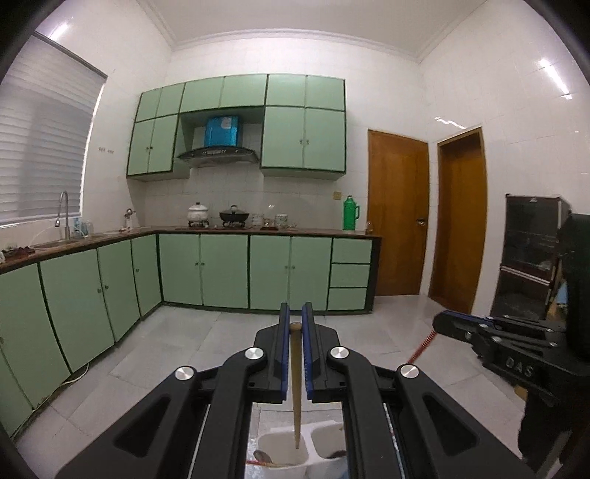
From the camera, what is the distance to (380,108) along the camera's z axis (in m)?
2.279

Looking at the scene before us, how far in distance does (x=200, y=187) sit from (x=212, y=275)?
3.536 feet

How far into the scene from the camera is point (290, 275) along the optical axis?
2.022 metres

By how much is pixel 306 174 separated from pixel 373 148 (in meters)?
0.935

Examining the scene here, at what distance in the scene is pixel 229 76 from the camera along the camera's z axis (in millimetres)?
1752

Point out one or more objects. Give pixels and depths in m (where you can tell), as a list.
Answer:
- wooden chopstick (296,383)
- dark cabinet (527,258)
- white two-cup utensil holder (308,439): 0.252 m

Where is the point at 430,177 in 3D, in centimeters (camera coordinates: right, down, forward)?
(176.4, -95.3, 245.7)

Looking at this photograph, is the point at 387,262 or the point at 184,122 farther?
the point at 387,262

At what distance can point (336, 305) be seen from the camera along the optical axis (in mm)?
2088

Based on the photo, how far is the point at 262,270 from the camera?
2008mm

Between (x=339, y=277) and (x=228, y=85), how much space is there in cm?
222.0

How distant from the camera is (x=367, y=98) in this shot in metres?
2.250

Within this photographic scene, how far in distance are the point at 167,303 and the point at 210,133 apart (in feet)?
5.989

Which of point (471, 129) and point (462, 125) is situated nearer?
point (471, 129)

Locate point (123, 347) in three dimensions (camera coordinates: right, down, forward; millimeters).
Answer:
(-1260, 715, 1192)

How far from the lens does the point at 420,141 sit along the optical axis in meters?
2.371

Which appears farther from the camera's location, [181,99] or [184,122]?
[184,122]

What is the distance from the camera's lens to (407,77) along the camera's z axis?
7.194ft
